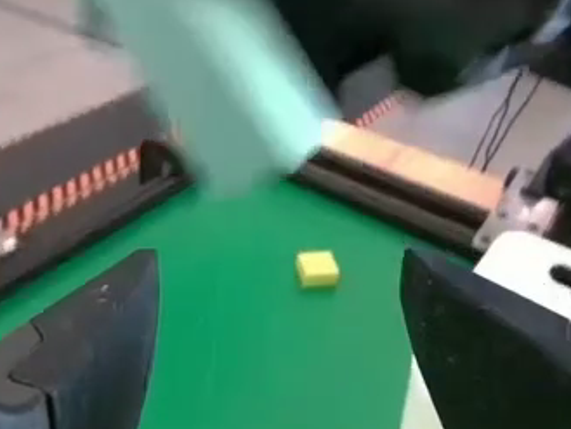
In the real scene, point 262,285 and point 394,396 are separated by 0.145 metres, point to point.
Point 315,259 lies at roughly 0.518 metres from the camera.
The 3D distance between point 35,108 and point 243,316 comes to 2.371 metres.
The camera's distance to point 35,108 comes out to 2.478 metres.
Looking through the camera, point 262,285 is about 0.504 metres away.
Of the pair point 495,217 and point 243,316, the one farther out is point 495,217.
Along the camera's viewing axis, point 47,207 is 1.824 metres out.
The z-distance from the camera to point 394,396 is 0.425 metres.
